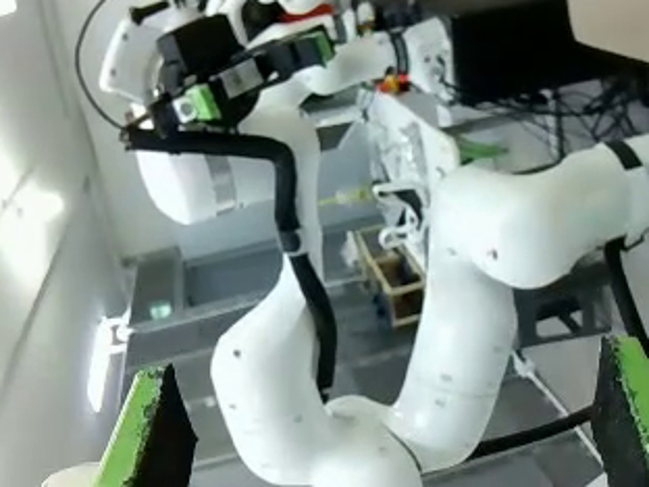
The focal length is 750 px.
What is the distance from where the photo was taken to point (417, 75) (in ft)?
6.894

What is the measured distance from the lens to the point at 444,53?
74.17 inches

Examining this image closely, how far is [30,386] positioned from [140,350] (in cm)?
146.2

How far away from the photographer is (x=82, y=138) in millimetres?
4844

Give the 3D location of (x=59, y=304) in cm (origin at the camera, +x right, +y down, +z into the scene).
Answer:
(-139.6, 33.4, 382.2)

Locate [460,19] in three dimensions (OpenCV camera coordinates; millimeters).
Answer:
(340, -560, 1822)

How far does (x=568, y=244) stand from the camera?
2.530ft

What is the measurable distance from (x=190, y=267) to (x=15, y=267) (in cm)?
198.2

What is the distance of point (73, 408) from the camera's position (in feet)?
11.947

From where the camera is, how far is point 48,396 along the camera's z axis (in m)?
3.361

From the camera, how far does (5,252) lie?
10.650ft

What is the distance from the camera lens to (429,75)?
200.3cm

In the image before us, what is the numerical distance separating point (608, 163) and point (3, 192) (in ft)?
10.367

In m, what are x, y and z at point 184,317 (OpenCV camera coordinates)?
(-0.899, 0.477, 4.784)

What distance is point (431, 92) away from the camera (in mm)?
2000

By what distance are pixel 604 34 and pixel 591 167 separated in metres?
0.189
